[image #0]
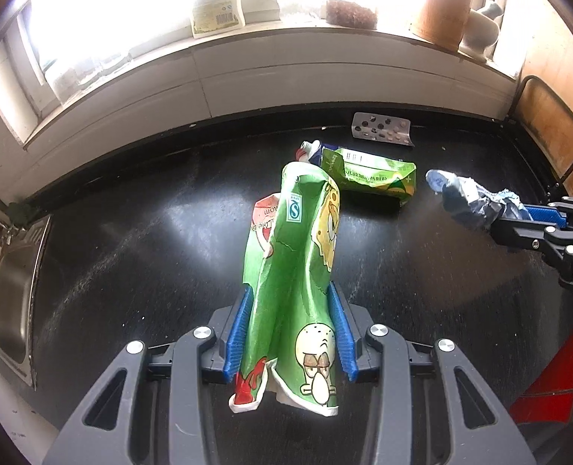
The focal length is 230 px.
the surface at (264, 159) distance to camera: 328 mm
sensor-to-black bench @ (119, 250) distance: 269 mm
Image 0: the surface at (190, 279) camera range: 246 mm
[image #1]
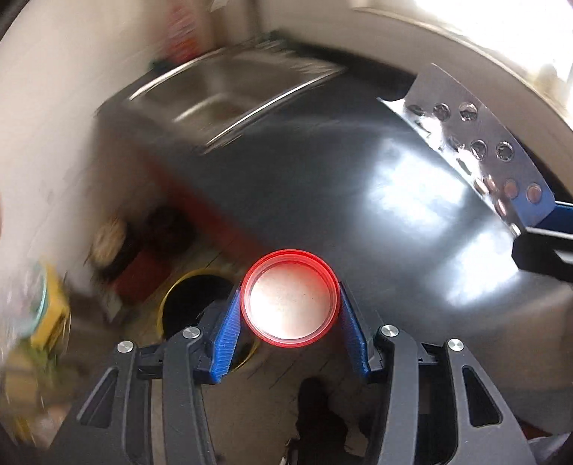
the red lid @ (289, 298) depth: 112 mm
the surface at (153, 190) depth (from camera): 980 mm
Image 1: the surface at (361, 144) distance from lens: 306 mm
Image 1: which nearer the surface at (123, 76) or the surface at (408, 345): the surface at (408, 345)
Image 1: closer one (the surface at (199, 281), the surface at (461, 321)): the surface at (461, 321)
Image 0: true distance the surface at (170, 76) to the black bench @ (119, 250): 263 mm
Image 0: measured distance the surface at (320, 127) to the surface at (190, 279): 306 mm
